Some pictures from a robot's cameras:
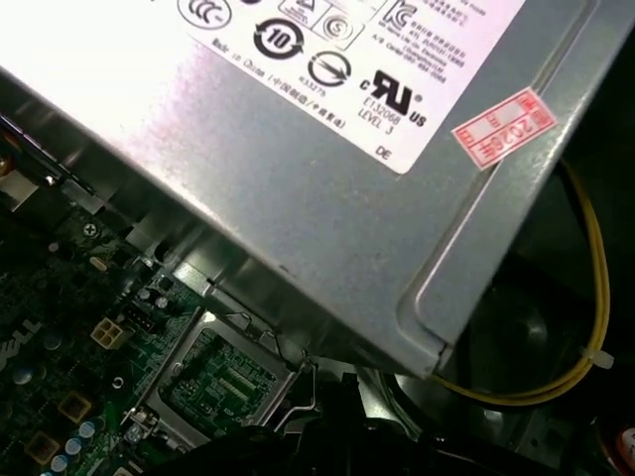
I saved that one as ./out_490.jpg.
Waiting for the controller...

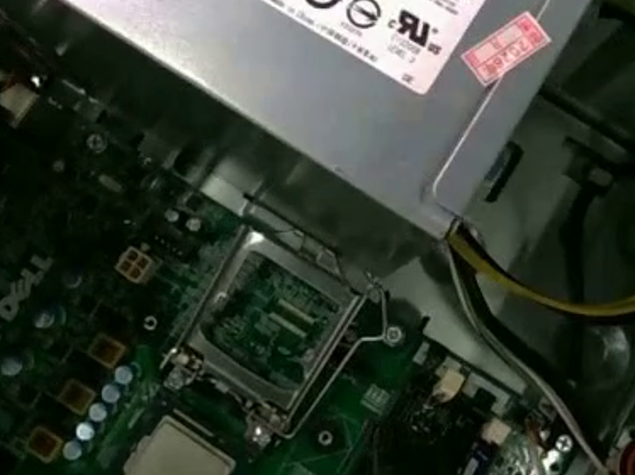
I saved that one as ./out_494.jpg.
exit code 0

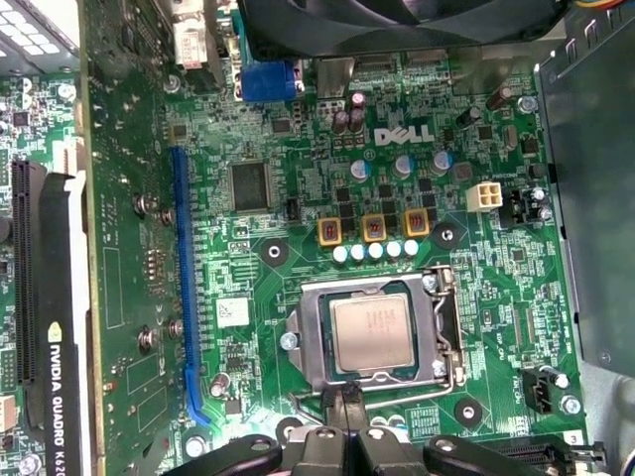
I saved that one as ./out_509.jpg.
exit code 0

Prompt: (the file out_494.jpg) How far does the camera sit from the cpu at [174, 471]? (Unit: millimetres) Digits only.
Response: 239

